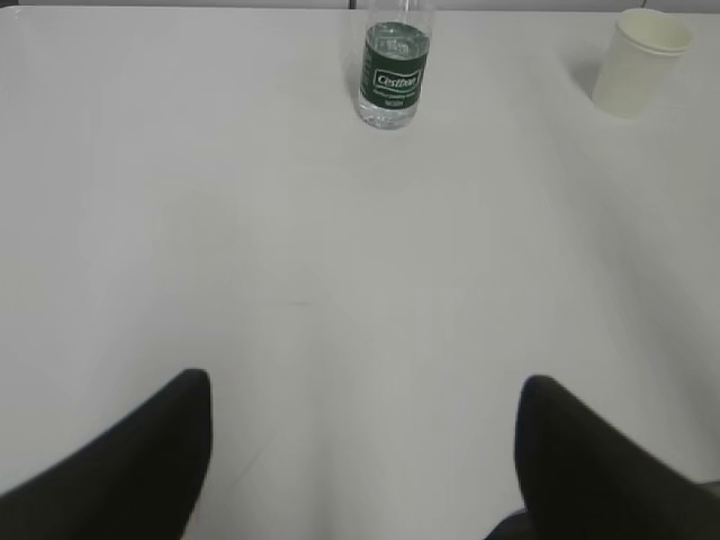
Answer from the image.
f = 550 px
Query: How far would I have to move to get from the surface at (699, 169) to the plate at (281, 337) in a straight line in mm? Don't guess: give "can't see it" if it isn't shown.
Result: can't see it
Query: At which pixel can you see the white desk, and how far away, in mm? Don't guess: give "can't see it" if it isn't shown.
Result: (226, 224), 455 millimetres
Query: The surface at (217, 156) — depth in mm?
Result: About 505 millimetres from the camera.
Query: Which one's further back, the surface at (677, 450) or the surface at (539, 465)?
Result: The surface at (677, 450) is further.
